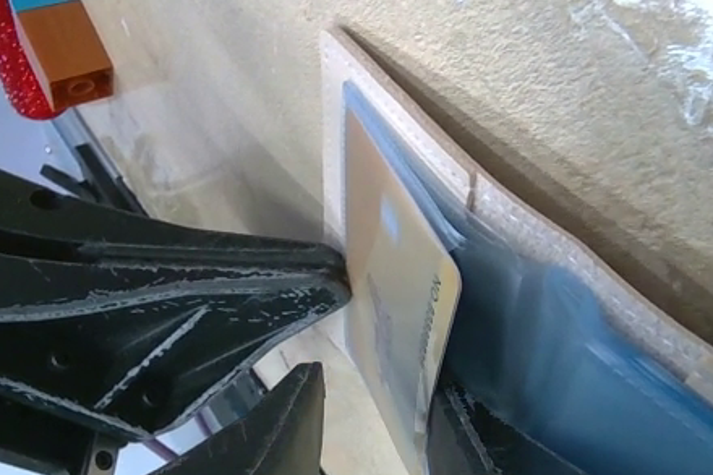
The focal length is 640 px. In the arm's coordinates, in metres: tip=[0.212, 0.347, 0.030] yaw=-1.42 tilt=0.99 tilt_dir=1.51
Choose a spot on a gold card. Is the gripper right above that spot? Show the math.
Gold card: pixel (404, 279)
Where the gripper would land: (398, 360)
Gap right in the picture ≈ 0.001 m
Gap up in the picture ≈ 0.024 m
Picture right, in the arm's axes = (cos(yaw), sin(yaw)) = (cos(-1.42), sin(-1.42)) = (0.150, -0.989)
Picture up, in the arm's axes = (-sin(yaw), cos(yaw)) = (0.989, 0.150)
Move = gap right * picture right + gap up * picture up = 0.001 * (0.150, -0.989) + 0.024 * (0.989, 0.150) = (0.024, 0.003) m
Target = tip + move = (0.212, 0.347) + (0.024, 0.003) = (0.236, 0.350) m
Distance to move = sqrt(0.024^2 + 0.003^2) = 0.024 m
Lined up (within 0.02 m)? 0.024 >= 0.02, so no
